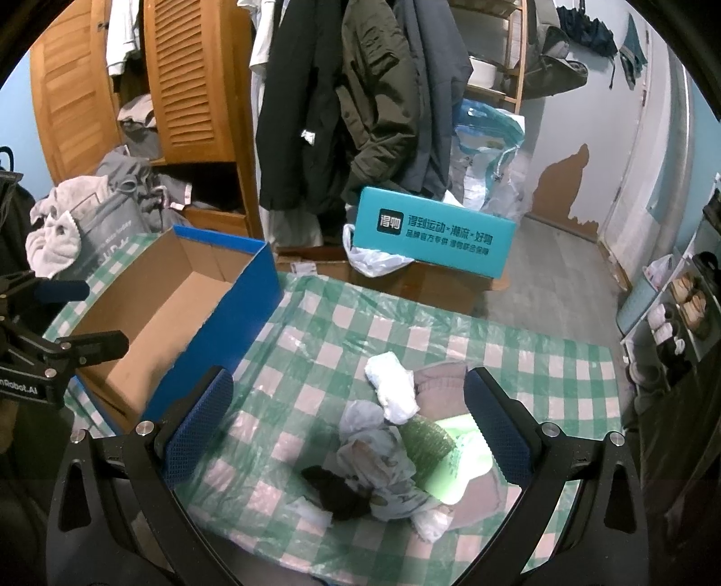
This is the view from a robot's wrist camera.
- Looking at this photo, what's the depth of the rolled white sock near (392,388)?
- About 29.3 centimetres from the camera.
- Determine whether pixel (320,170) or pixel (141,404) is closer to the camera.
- Pixel (141,404) is closest.
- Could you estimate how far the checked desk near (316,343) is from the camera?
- 37.9 centimetres, roughly.
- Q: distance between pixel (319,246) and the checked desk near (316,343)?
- About 56.4 centimetres apart.
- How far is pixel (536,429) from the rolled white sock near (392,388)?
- About 24.1 centimetres apart.
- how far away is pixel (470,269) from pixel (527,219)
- They're about 121.1 centimetres apart.
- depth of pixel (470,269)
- Its depth is about 56.7 centimetres.
